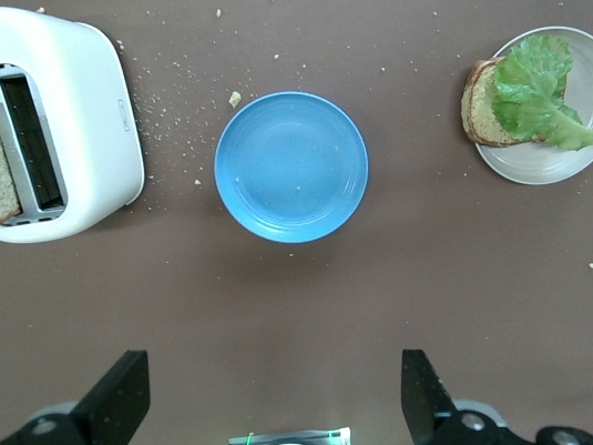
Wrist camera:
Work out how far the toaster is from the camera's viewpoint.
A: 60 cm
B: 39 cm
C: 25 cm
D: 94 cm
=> B
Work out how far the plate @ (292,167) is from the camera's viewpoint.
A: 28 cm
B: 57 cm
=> B
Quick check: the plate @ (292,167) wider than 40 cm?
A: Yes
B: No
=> B
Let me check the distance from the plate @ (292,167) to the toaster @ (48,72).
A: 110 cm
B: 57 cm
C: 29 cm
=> C
